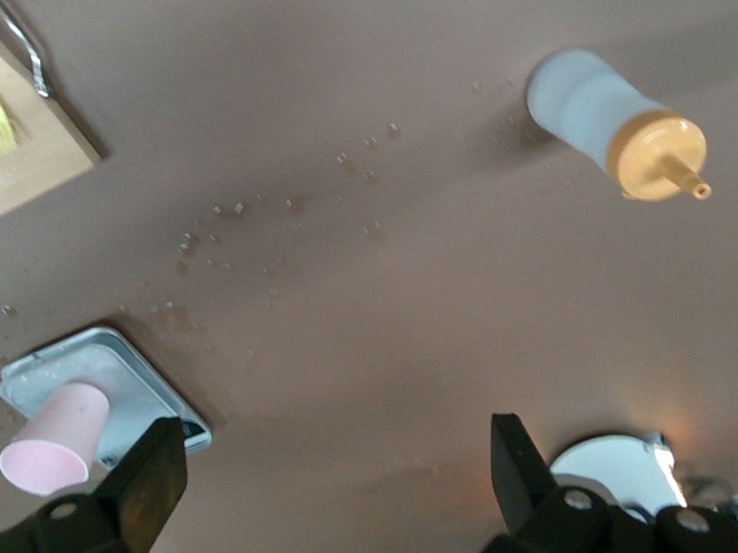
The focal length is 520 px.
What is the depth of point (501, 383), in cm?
62.6
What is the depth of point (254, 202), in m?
0.486
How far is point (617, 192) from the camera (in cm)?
49.9
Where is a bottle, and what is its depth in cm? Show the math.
Location: (646, 144)
Edges: (599, 166), (647, 98)
Size in the image = √((647 − 599)² + (166 − 98)²) = 83 px
True size ≈ 5.1 cm
Distance from the camera = focal length × true size / size in the image = 520 × 5.1 / 83 = 32.0 cm
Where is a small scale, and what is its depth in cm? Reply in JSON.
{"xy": [97, 357], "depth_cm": 52.2}
